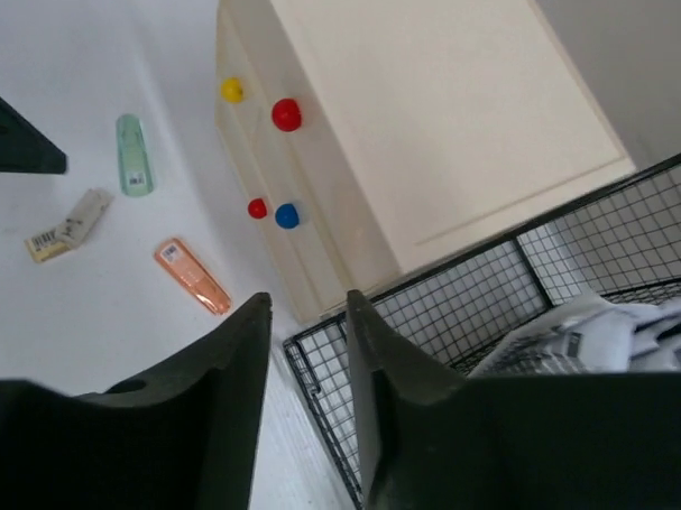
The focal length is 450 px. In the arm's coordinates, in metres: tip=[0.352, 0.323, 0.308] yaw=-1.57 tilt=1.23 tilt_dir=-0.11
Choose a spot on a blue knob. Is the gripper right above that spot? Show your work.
Blue knob: at (285, 215)
Spot straight below the gripper: (237, 365)
Error right in the image ≈ 0.019 m
Error up in the image ≈ 0.095 m
Image right, in the arm's axes = (cos(yaw), sin(yaw)) = (cos(-1.57), sin(-1.57)) = (0.001, -1.000)
Image up, in the arm's axes = (-sin(yaw), cos(yaw)) = (1.000, 0.001)
Move = error right · image right + error up · image up = 0.019 · (0.001, -1.000) + 0.095 · (1.000, 0.001) = (0.095, -0.019) m
Goal = tip + move = (0.352, 0.323) + (0.095, -0.019) = (0.447, 0.304) m
Length of the move = √(0.095² + (-0.019)²) = 0.097 m
Lined up (within 0.02 m)? 0.097 ≥ 0.02, so no
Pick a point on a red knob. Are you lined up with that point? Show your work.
Red knob: at (285, 111)
Spot straight below the gripper: (237, 365)
Error right in the image ≈ 0.003 m
Error up in the image ≈ 0.124 m
Image right, in the arm's axes = (cos(yaw), sin(yaw)) = (cos(-1.57), sin(-1.57)) = (0.001, -1.000)
Image up, in the arm's axes = (-sin(yaw), cos(yaw)) = (1.000, 0.001)
Move = error right · image right + error up · image up = 0.003 · (0.001, -1.000) + 0.124 · (1.000, 0.001) = (0.124, -0.003) m
Goal = tip + move = (0.352, 0.323) + (0.124, -0.003) = (0.476, 0.320) m
Length of the move = √(0.124² + (-0.003)²) = 0.124 m
Lined up (within 0.02 m)? 0.124 ≥ 0.02, so no
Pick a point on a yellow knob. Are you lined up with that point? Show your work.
Yellow knob: at (230, 90)
Spot straight below the gripper: (237, 365)
Error right in the image ≈ -0.027 m
Error up in the image ≈ 0.194 m
Image right, in the arm's axes = (cos(yaw), sin(yaw)) = (cos(-1.57), sin(-1.57)) = (0.001, -1.000)
Image up, in the arm's axes = (-sin(yaw), cos(yaw)) = (1.000, 0.001)
Move = error right · image right + error up · image up = -0.027 · (0.001, -1.000) + 0.194 · (1.000, 0.001) = (0.194, 0.027) m
Goal = tip + move = (0.352, 0.323) + (0.194, 0.027) = (0.546, 0.350) m
Length of the move = √(0.194² + 0.027²) = 0.196 m
Lined up (within 0.02 m)? 0.196 ≥ 0.02, so no
